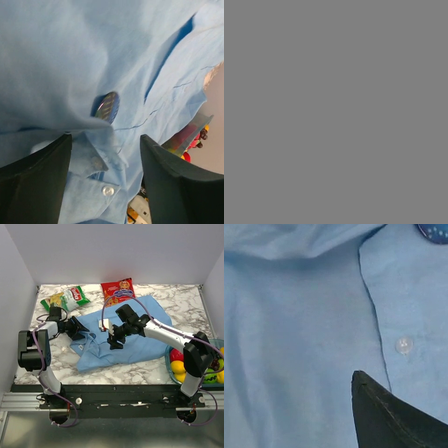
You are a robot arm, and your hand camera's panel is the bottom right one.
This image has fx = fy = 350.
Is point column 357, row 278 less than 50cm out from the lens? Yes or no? yes
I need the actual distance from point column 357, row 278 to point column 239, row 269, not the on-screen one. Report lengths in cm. ~8.0cm
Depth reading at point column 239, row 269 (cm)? ~21.9cm
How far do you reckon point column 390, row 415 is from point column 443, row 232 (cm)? ~18.2cm
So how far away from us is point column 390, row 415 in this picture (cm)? ~9.5cm
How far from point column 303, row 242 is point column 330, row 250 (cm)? ~2.8cm
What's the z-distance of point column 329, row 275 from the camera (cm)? ~23.5cm
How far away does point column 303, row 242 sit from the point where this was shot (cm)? ~21.0cm
